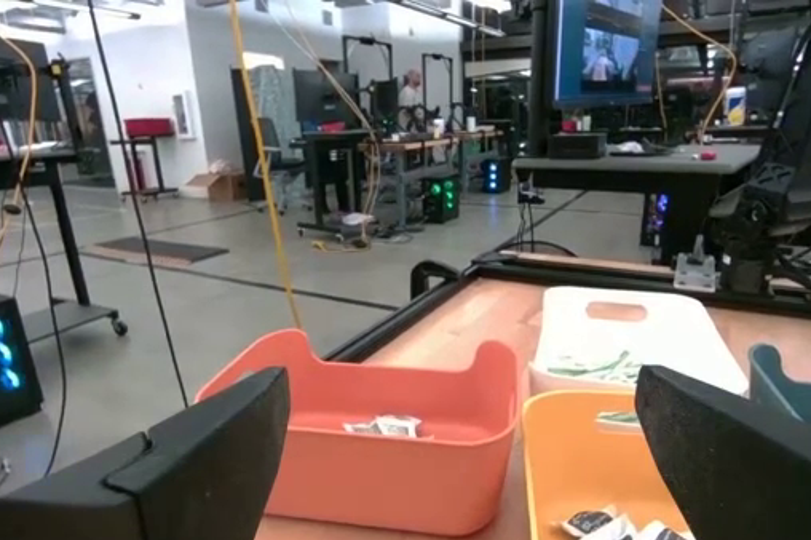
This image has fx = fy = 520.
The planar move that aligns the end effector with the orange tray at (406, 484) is 15 mm left and 150 mm down.
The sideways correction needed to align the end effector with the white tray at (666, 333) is 212 mm right.
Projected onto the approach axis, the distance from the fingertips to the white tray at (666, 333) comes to 319 mm.
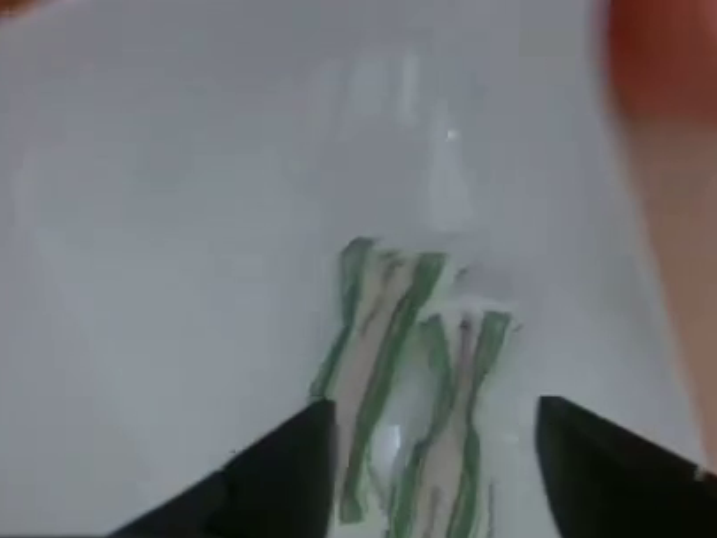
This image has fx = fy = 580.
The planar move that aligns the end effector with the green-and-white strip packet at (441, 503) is 8 mm right and 54 mm down.
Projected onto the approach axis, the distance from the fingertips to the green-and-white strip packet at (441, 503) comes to 44 mm.
